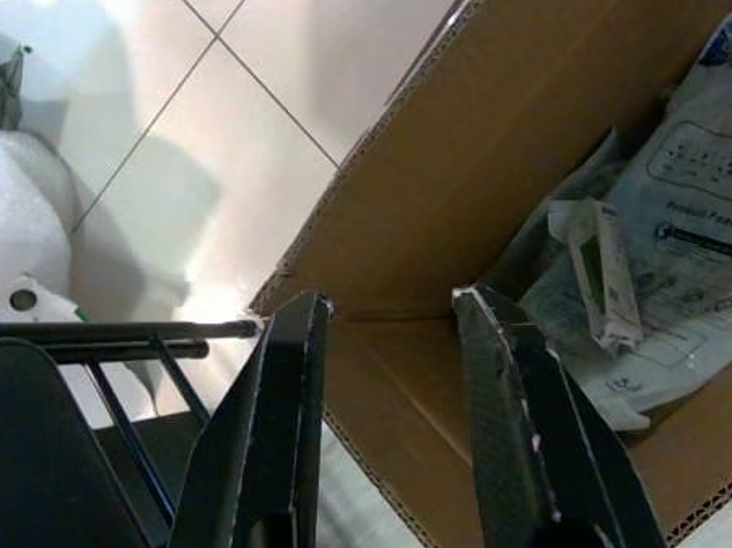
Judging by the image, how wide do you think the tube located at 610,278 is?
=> 3.6 cm.
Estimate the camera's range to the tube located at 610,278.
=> 42.6 cm.
